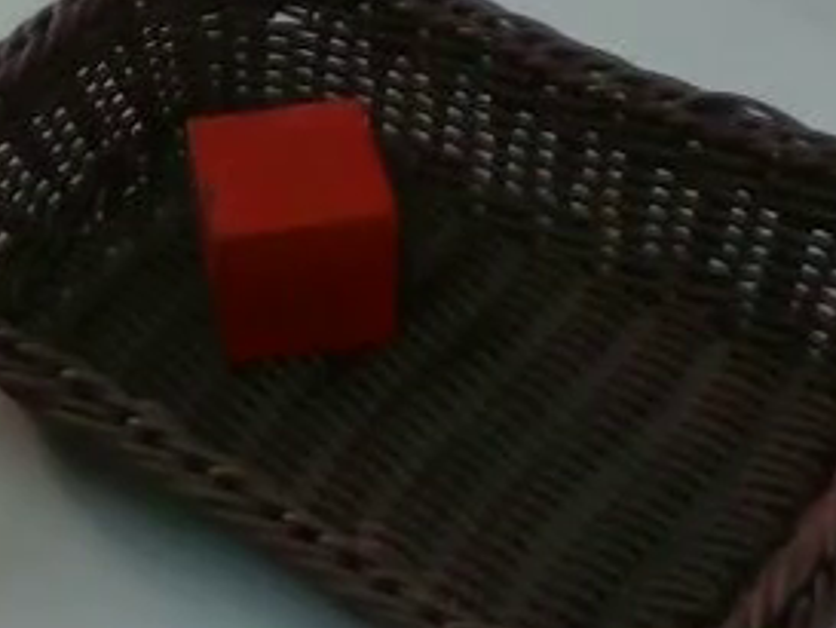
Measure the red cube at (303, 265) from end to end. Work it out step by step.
Actual span ≈ 6.8 cm
Endpoints: (284, 110), (314, 353)
Span in the image = √((314 - 284)² + (353 - 110)²) = 245 px
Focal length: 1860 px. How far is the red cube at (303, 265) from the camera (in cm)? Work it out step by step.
Distance = focal length · actual span / span in the image = 1860 · 6.8 / 245 = 51.6 cm
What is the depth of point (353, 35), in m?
0.571
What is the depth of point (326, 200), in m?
0.492
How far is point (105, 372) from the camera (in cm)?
53.1
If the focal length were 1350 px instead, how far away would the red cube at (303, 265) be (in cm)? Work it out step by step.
Distance = focal length · actual span / span in the image = 1350 · 6.8 / 245 = 37.5 cm
